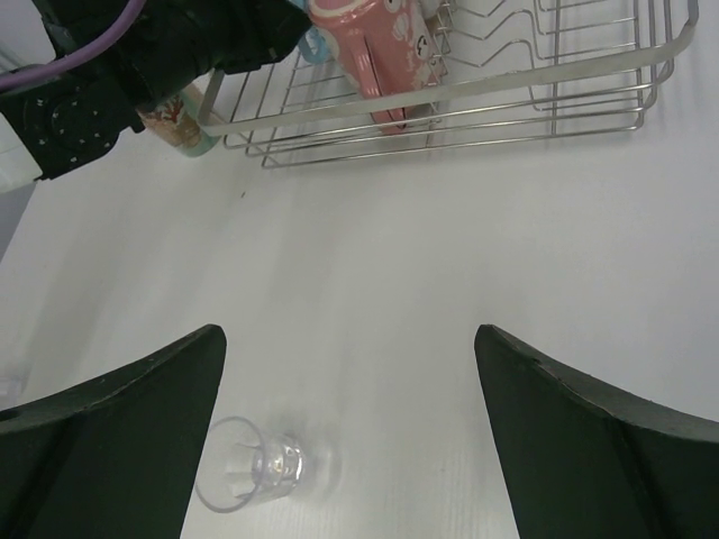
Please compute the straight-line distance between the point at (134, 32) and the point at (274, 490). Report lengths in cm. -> roughly 34.8 cm
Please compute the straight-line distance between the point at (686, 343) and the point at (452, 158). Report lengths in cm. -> roughly 24.2 cm
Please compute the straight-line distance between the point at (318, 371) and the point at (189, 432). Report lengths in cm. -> roughly 27.9 cm
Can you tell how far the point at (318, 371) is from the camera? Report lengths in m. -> roughly 0.393 m
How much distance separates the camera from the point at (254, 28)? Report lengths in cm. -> roughly 37.7 cm
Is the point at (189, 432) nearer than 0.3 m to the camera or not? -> yes
